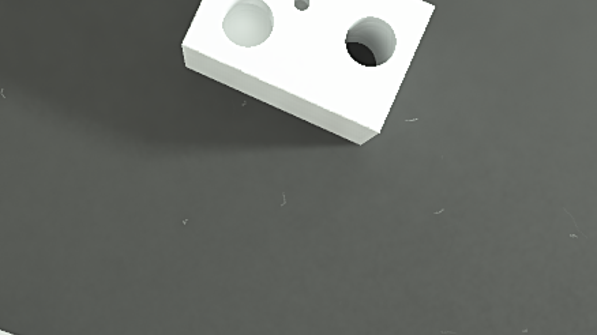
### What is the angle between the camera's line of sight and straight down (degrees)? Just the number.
6

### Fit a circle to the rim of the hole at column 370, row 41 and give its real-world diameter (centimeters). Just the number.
2.1

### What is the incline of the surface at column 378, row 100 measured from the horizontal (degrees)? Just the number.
0

